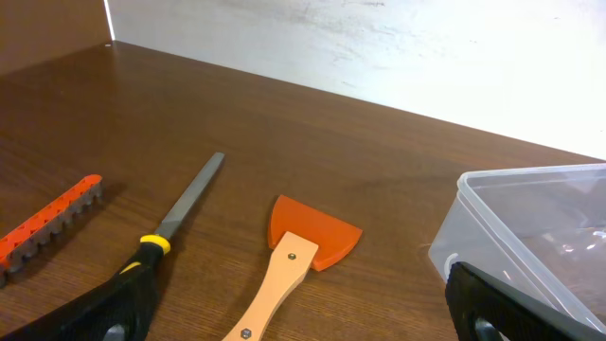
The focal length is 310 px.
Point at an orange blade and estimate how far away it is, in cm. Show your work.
Location: (297, 219)
Edge pixels: (271, 220), (346, 253)
Size in the image = √((346 - 271)² + (253 - 220)²) = 82 px
True size ≈ 8.2 cm
Depth = focal length · true size / size in the image = 310 · 8.2 / 82 = 31.0 cm
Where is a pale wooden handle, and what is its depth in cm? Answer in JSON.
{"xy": [295, 250], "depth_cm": 28.0}
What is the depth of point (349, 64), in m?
0.566
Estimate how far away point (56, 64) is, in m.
0.531
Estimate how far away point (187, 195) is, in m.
0.325
